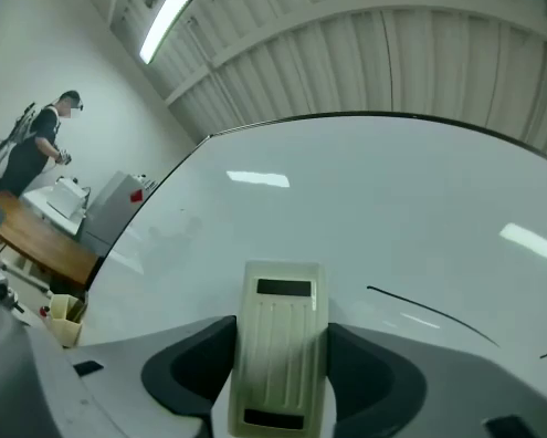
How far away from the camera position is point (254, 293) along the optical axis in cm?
8.3

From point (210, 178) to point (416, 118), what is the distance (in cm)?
38.4

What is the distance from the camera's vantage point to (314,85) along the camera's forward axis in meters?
1.214

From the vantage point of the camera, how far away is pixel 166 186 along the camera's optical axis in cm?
45.1

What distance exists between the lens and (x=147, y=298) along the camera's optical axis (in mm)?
191

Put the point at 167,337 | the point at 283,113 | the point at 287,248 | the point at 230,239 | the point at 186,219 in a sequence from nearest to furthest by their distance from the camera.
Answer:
the point at 167,337, the point at 287,248, the point at 230,239, the point at 186,219, the point at 283,113

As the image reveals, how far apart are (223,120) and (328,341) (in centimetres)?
264.7

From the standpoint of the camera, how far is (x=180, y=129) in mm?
2508

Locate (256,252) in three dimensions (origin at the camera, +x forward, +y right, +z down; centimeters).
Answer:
(16.2, -1.7, 3.3)

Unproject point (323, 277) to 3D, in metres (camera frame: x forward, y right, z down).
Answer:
(0.088, 0.028, 0.032)

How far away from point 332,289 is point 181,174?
491mm

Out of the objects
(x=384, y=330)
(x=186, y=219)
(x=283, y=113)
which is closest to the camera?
(x=384, y=330)

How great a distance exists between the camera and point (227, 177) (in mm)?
295

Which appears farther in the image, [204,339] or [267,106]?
[267,106]

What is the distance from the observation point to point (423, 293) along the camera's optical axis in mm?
81

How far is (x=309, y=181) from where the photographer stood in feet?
0.645

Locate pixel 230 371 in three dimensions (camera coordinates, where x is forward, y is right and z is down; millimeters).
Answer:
(70, -26, 83)

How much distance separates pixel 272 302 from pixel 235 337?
2.9cm

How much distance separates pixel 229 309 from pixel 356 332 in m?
0.109

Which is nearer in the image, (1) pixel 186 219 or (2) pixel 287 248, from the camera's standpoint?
(2) pixel 287 248

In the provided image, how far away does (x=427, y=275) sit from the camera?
87mm

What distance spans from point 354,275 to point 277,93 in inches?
72.99

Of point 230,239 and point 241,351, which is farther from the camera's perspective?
point 230,239
